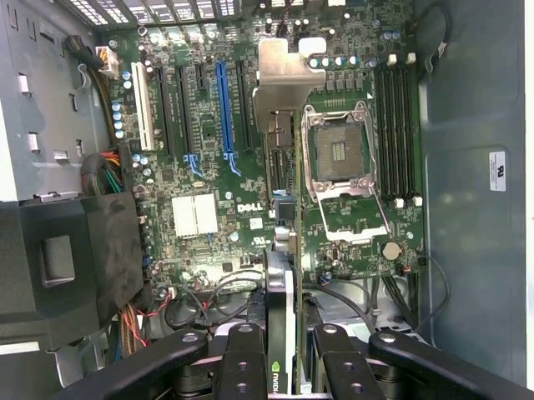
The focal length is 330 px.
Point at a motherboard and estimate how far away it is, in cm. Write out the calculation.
Location: (212, 177)
Endpoints: (121, 155), (419, 133)
Apparent size = √((419 - 121)² + (155 - 133)²) = 299 px
Real size ≈ 31.2 cm
Depth = focal length × real size / apparent size = 330 × 31.2 / 299 = 34.4 cm
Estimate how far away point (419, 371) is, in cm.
8.8
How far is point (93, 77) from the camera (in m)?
0.310
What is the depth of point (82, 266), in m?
0.230
